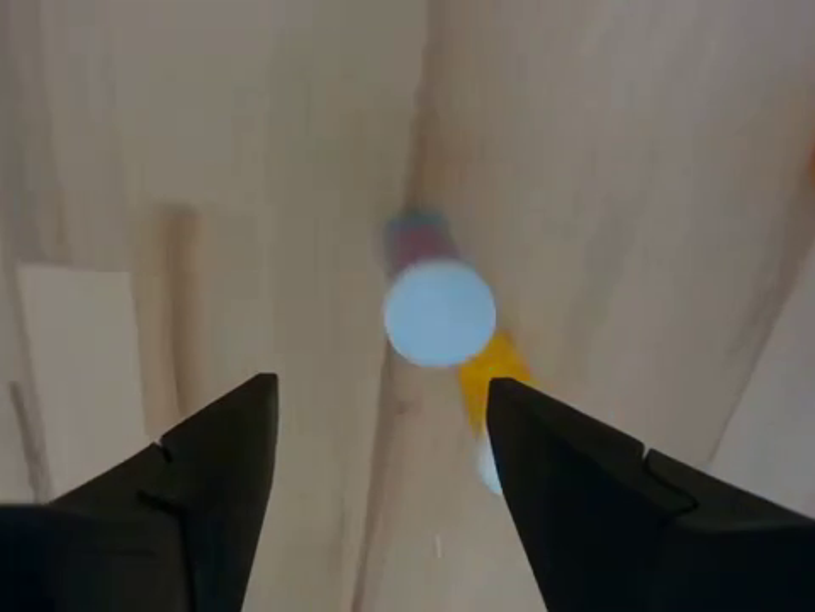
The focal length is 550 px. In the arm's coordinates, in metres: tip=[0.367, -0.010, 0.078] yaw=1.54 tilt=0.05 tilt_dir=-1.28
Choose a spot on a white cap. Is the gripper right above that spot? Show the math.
White cap: pixel (438, 300)
Going straight down, the gripper lands at: (391, 359)
Error right in the picture ≈ 0.011 m
Error up in the picture ≈ 0.015 m
Picture right, in the arm's axes = (cos(yaw), sin(yaw)) = (cos(1.54), sin(1.54)) = (0.031, 1.000)
Picture up, in the arm's axes = (-sin(yaw), cos(yaw)) = (-1.000, 0.031)
Move = error right × picture right + error up × picture up = 0.011 × (0.031, 1.000) + 0.015 × (-1.000, 0.031) = (-0.015, 0.011) m
New position = tip + move = (0.367, -0.010) + (-0.015, 0.011) = (0.352, 0.001) m
Length of the move = √((-0.015)² + 0.011²) = 0.019 m
Lined up (within 0.02 m)? 0.019 < 0.02, so yes
